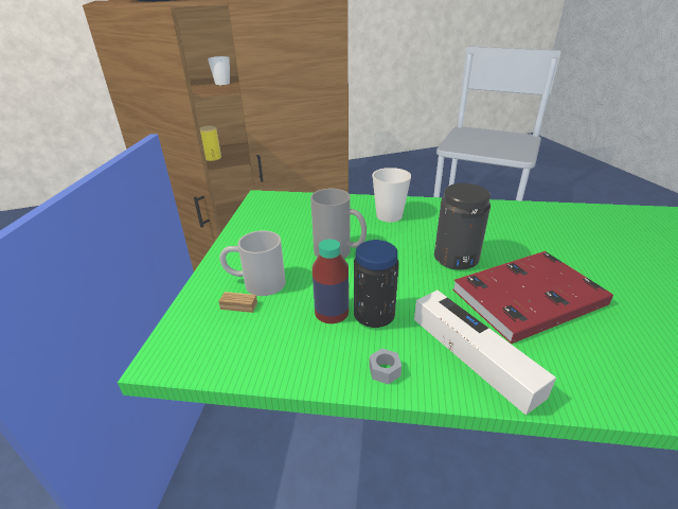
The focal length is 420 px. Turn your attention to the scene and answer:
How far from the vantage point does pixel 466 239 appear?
2.317ft

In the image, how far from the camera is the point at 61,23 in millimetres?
2168

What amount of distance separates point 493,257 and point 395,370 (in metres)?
0.355

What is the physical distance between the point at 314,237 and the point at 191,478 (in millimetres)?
843

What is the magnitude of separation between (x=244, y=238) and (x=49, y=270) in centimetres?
33.3

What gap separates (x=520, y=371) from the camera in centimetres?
50.6

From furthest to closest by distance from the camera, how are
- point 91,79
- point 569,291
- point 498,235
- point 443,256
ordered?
1. point 91,79
2. point 498,235
3. point 443,256
4. point 569,291

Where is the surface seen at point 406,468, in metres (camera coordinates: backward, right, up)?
(-1.176, 0.189, -0.600)

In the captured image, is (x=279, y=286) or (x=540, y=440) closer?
(x=279, y=286)

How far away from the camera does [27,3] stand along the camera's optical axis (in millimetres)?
2083

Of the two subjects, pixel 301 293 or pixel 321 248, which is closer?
pixel 321 248

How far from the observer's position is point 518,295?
0.656m

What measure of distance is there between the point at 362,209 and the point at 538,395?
1.831 ft

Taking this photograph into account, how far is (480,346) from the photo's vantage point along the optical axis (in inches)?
21.33

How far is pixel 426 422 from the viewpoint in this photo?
522 mm

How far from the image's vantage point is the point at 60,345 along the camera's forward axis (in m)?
0.736

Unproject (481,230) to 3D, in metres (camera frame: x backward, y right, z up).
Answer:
(-0.706, 0.240, 0.040)
